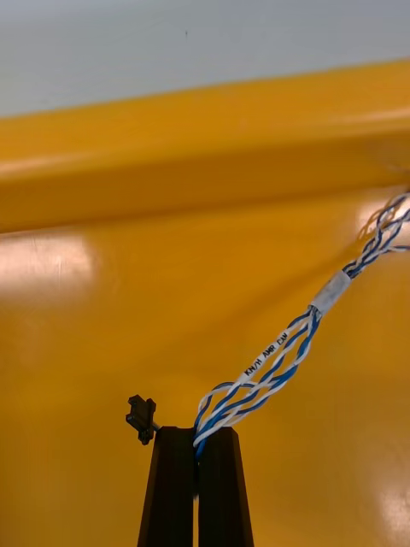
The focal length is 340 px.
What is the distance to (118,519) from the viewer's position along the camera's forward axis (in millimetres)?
157

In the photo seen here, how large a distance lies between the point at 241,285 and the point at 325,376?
0.179 ft

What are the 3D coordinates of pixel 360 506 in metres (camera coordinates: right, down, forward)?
(0.073, 0.104, 0.149)

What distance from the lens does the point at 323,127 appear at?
0.255ft

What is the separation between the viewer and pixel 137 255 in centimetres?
14.8

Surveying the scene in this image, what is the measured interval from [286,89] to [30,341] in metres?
0.144

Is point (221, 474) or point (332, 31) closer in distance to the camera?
point (221, 474)

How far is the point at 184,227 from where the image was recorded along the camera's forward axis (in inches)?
5.73

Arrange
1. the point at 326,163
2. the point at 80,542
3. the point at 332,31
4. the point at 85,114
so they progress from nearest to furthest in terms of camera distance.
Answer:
1. the point at 85,114
2. the point at 326,163
3. the point at 332,31
4. the point at 80,542

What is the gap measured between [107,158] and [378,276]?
11.9 centimetres

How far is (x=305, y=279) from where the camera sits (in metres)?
0.144

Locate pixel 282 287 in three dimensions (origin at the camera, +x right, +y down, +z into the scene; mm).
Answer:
(36, 6, 145)

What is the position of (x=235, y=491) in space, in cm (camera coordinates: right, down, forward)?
(0.9, 5.3, 8.1)

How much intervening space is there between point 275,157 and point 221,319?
0.077m

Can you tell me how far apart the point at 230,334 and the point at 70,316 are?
2.83 inches

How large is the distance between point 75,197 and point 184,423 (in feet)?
0.351

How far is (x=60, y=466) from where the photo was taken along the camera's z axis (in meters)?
0.157

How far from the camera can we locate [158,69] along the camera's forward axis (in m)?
0.143

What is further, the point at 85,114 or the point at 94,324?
the point at 94,324

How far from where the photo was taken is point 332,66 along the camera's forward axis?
139 millimetres

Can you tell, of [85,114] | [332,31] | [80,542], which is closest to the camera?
[85,114]

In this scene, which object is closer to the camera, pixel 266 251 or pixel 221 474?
pixel 221 474

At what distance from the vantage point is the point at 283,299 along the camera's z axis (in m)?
0.145
